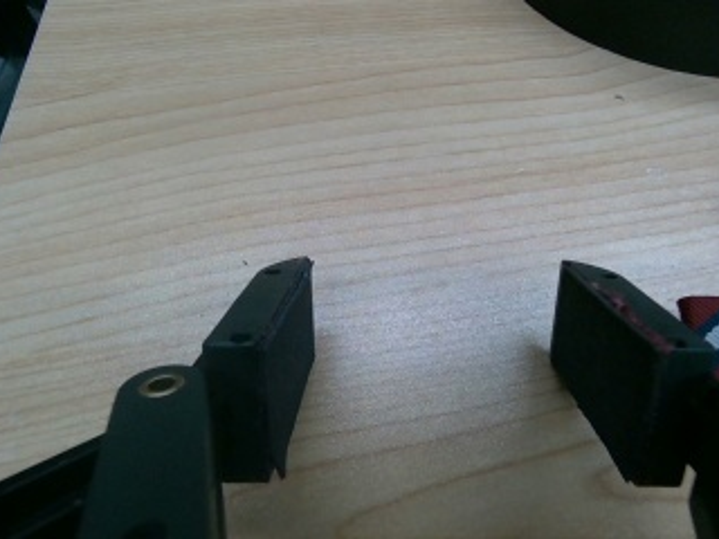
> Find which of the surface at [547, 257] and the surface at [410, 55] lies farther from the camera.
the surface at [410, 55]
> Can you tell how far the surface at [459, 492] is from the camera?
9.4cm
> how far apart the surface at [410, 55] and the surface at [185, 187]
8.4cm
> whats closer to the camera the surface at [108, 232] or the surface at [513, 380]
the surface at [513, 380]
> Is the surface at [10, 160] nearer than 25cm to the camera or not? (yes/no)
yes
